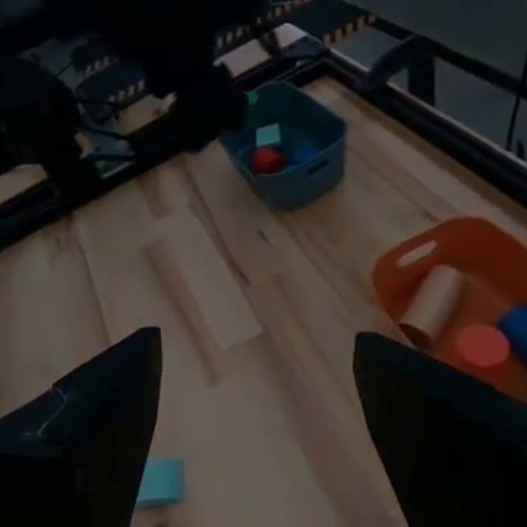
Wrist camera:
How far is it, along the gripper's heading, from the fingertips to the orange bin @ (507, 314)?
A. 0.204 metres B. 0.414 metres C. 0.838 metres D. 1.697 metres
A

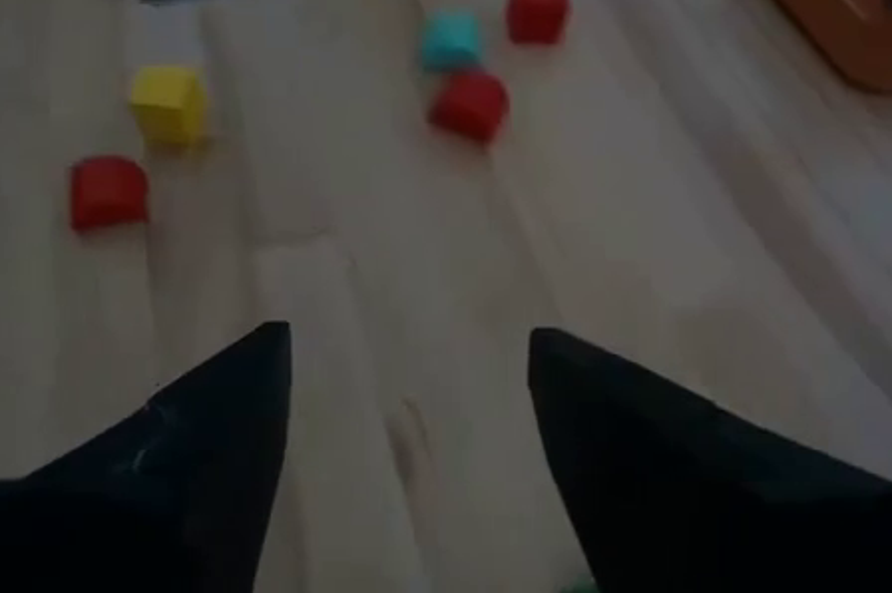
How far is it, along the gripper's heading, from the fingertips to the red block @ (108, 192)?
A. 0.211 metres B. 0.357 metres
A

